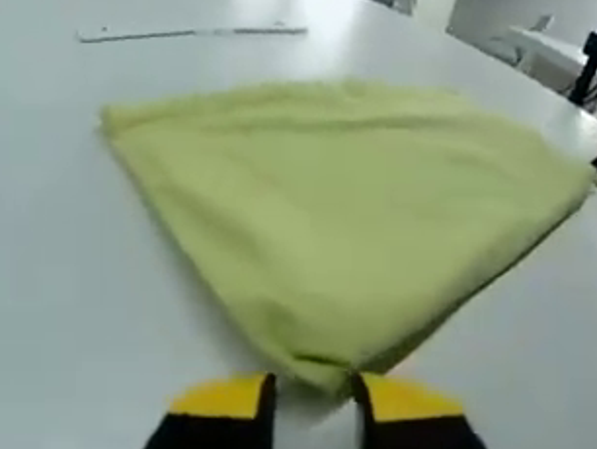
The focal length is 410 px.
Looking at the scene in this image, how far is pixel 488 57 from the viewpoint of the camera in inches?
27.27

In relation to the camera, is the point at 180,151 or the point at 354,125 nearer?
the point at 180,151

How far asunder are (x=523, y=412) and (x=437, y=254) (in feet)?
0.302

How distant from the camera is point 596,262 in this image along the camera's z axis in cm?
23.3

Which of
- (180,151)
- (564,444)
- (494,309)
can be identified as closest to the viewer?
(564,444)

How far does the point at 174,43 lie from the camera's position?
0.387 meters

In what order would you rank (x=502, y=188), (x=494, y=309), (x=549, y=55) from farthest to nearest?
1. (x=549, y=55)
2. (x=502, y=188)
3. (x=494, y=309)

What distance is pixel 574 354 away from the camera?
16.6 cm

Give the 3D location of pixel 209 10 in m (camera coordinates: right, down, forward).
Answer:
(-0.126, -0.298, 0.518)

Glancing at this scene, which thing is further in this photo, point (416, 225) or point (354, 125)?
point (354, 125)

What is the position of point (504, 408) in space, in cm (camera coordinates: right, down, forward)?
(8.1, 7.4, 13.9)

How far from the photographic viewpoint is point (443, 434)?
8.4 centimetres

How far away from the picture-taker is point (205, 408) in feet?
0.321

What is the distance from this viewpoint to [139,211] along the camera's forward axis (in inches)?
7.45

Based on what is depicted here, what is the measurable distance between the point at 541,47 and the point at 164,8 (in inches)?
81.80

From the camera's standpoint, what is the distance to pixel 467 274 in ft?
0.645

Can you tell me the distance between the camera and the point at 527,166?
314 millimetres

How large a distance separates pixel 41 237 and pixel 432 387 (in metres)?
0.177

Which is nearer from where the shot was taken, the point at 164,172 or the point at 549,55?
the point at 164,172

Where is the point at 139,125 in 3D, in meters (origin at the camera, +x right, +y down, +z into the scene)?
(-0.098, -0.060, 0.237)

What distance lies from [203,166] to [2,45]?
1.093ft

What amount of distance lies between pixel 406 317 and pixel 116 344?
0.115 m

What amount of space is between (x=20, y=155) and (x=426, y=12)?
4.300 meters
